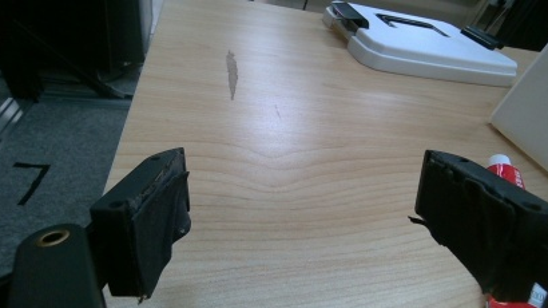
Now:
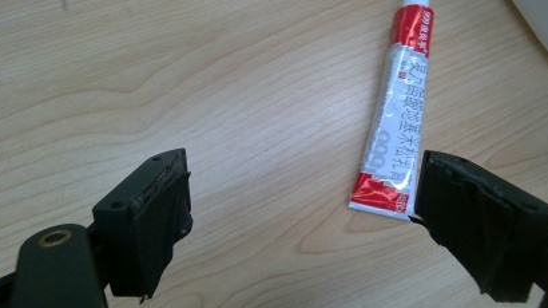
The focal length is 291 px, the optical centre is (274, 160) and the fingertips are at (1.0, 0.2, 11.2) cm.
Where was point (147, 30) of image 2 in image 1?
[290, 127]
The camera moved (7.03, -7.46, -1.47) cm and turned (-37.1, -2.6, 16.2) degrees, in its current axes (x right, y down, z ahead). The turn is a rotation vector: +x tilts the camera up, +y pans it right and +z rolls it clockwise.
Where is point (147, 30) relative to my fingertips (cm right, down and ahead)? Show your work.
Same point in image 1: (290, 127)
Lens distortion: small
Corrected for the turn = (290, 127) rotated by (37.1, 2.6, -16.2) degrees = (264, -122)
Parallax in y = -122 - 30 = -152 px
Pixels from centre = -122 - 160 = -282 px
Depth = (focal length * move down - pixels from centre * move ahead) / parallax = (291 * (-7.46) - (-282) * (-1.47)) / (-152) = (-2170.86 - 414.54) / (-152) = -2585.4 / (-152) = 17.0 cm
Right of the camera = (x - centre x) * depth / focal length = (147 - 274) * 17.0 / 291 = -7.4 cm
Down from the camera = (y - centre y) * depth / focal length = (30 - 160) * 17.0 / 291 = -7.6 cm
Offset = (right, down, depth) - fingertips = (-7.4, -7.6, 17.0) - (1.0, 0.2, 11.2) = (-8.4, -7.8, 5.8) cm
Between the fingers? no
